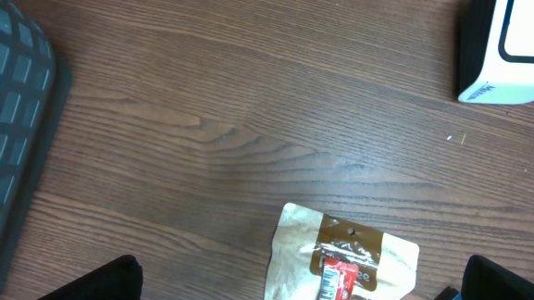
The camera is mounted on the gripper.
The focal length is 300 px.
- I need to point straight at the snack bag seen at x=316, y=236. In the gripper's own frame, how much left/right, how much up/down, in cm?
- 1.9 centimeters to the right / 13.3 centimeters down.
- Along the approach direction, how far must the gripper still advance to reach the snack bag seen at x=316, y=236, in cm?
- About 18.3 centimeters.
